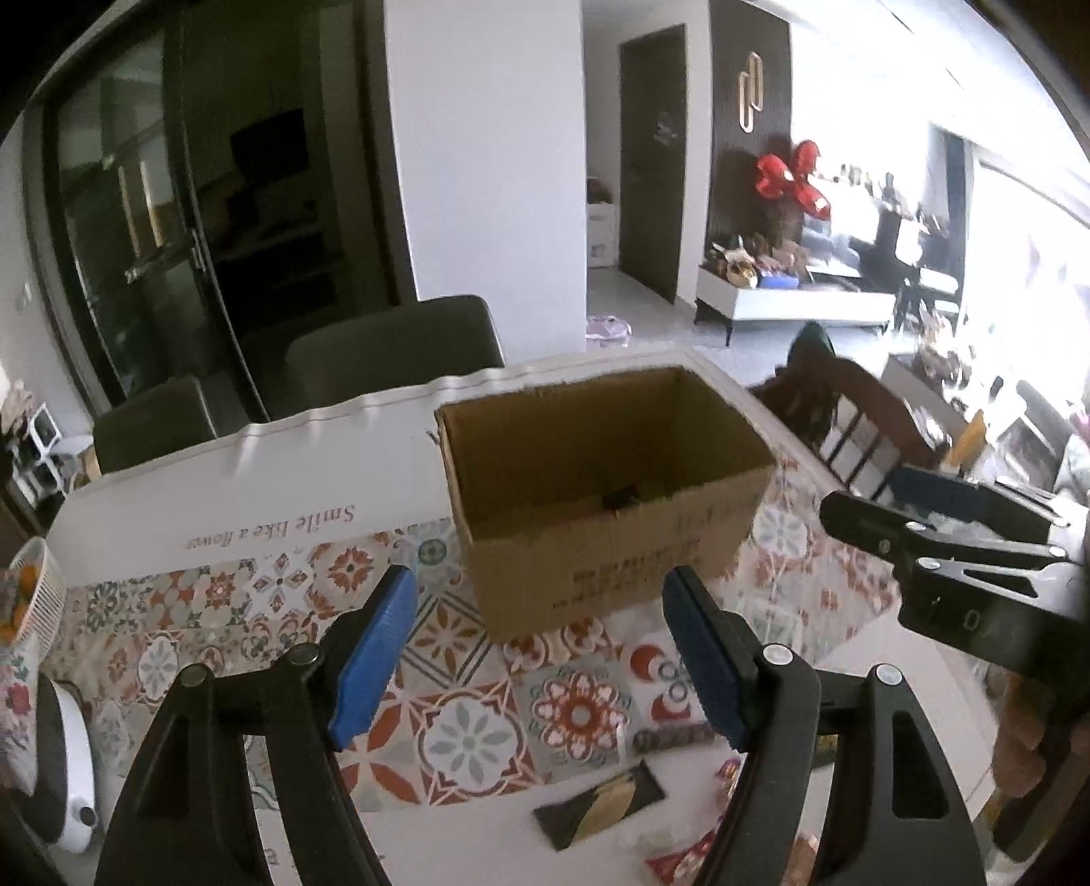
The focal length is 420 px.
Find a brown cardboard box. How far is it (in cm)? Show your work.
Position in the image: (531, 459)
Opposite edges: (586, 381), (642, 600)
Size in the image = sqrt((642 - 586)^2 + (600 - 381)^2) = 226 px
Real size: about 19.1 cm
Depth = focal length * real size / size in the image = 420 * 19.1 / 226 = 35.5 cm
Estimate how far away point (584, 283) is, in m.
1.386
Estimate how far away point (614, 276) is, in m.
3.197
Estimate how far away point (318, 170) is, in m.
1.011
